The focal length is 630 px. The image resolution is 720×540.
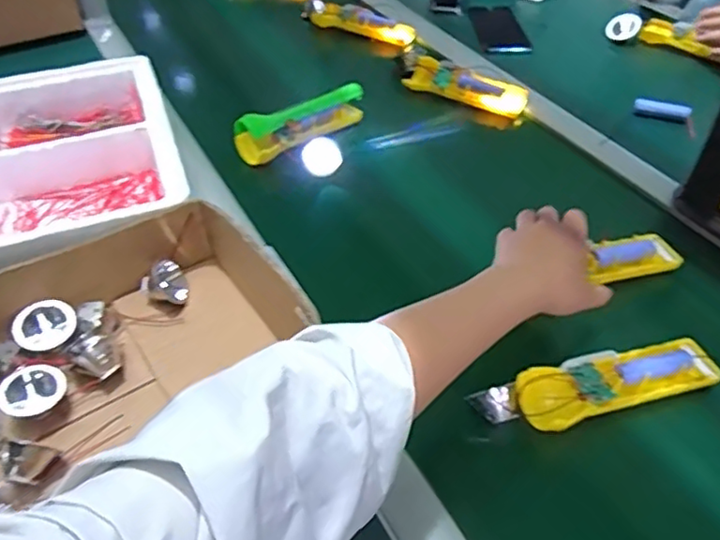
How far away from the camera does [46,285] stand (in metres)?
0.515

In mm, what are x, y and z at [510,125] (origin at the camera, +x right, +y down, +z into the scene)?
(200, -192, 829)

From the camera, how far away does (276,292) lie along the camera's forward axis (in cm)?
47.7

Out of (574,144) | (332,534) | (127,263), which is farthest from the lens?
(574,144)

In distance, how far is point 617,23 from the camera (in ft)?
3.152

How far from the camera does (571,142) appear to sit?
2.632ft

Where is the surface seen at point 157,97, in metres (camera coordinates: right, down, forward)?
(-0.219, -0.185, 0.674)

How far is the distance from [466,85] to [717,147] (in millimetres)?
327

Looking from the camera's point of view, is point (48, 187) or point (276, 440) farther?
point (48, 187)

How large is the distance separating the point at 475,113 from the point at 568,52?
28.4 centimetres

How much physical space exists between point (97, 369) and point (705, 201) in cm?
60.0

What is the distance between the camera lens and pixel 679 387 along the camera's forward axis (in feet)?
1.628

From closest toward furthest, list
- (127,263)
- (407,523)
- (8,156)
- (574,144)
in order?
(407,523)
(127,263)
(8,156)
(574,144)

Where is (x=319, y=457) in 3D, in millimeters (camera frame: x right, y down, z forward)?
(-20, 92, 306)

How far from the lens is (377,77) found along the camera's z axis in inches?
36.43

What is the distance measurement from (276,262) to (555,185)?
19.04 inches

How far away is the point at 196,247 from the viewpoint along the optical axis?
0.580m

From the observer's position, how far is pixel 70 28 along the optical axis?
3.081 ft

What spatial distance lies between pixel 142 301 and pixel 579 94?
0.785m

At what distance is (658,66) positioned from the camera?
96.1 centimetres

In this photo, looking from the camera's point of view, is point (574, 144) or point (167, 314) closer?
point (167, 314)

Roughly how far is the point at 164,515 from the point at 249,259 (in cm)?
26.9

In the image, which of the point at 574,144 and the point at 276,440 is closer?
the point at 276,440
